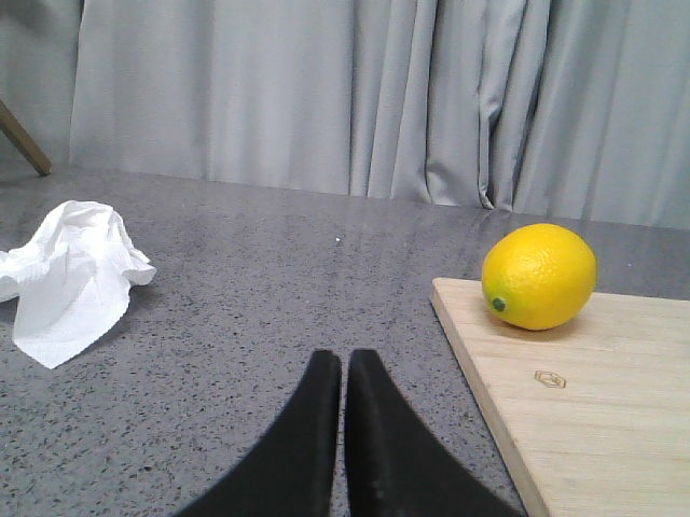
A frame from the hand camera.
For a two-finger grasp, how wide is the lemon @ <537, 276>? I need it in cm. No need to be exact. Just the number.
7
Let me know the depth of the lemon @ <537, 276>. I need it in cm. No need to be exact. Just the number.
33
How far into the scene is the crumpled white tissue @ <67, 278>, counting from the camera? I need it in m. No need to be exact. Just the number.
0.34
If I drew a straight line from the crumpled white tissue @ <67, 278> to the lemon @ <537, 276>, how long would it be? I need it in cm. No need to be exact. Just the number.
30
